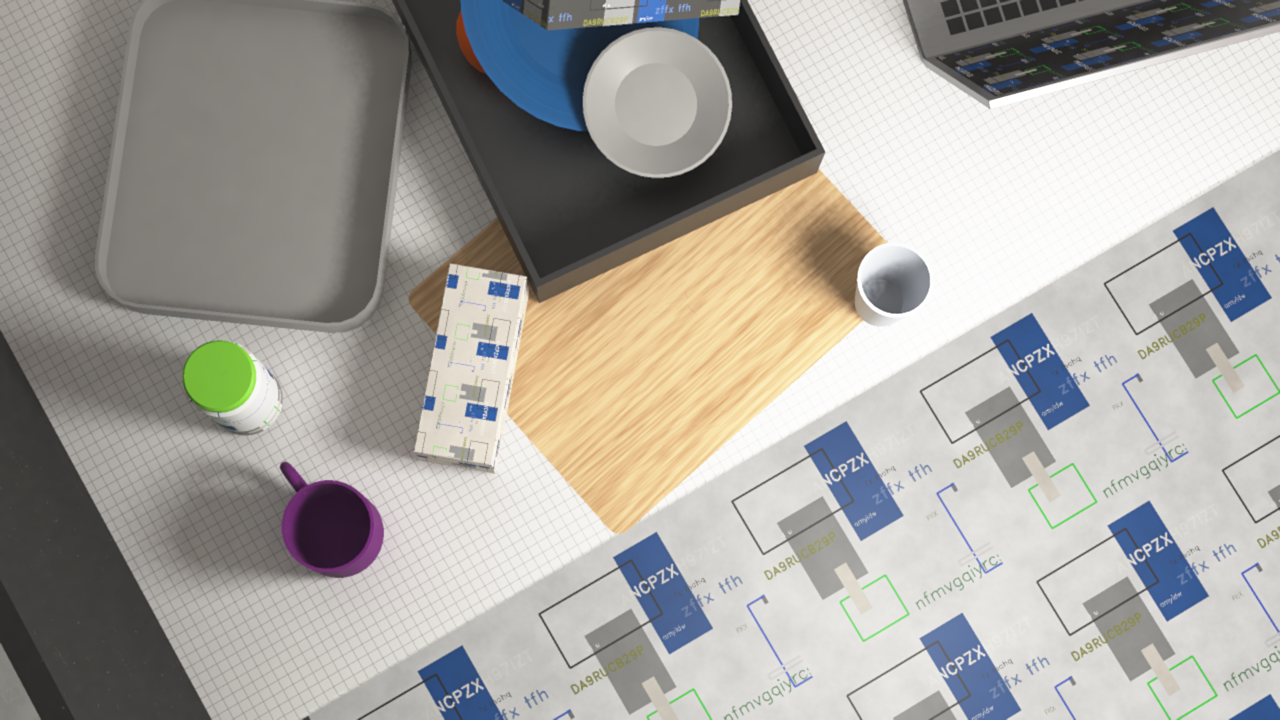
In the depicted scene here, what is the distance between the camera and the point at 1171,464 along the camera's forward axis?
2524mm

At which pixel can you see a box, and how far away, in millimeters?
(472, 368), 1823 millimeters

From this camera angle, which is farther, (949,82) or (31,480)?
(949,82)

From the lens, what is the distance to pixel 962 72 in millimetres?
1864

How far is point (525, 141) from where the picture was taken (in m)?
1.932

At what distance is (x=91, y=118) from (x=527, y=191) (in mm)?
431

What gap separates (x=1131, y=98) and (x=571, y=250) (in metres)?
0.573

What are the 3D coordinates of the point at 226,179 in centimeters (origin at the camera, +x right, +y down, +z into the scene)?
(-40.0, -17.5, 191.9)

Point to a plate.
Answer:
(657, 102)

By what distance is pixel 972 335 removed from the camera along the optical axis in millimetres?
2547

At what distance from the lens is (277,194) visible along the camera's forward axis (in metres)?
1.918

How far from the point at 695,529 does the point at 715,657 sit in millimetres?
161

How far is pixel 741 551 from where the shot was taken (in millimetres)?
2493

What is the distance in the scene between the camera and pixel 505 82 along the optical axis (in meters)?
1.846

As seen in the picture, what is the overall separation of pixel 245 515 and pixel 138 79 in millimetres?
441

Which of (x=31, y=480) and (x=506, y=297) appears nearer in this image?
(x=31, y=480)

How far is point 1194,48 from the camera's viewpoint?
177.1cm

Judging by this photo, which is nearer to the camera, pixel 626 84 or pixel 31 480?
pixel 31 480

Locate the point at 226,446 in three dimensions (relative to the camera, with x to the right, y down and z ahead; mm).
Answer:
(-391, 82, 1878)
